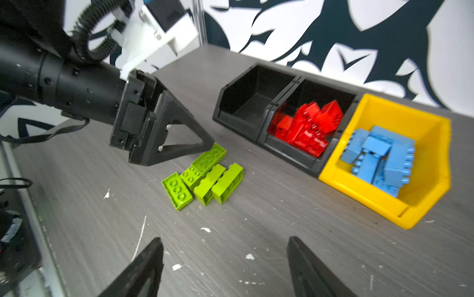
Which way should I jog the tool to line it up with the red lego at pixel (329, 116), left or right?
right
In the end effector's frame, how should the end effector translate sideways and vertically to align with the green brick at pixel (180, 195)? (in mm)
left by 80 / down by 115
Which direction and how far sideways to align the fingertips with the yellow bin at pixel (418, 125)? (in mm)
right by 332
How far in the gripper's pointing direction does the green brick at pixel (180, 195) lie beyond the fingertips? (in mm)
171
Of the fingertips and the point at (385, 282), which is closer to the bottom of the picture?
the point at (385, 282)
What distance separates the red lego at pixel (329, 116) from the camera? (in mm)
280
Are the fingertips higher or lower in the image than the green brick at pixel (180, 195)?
lower
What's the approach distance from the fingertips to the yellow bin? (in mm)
206
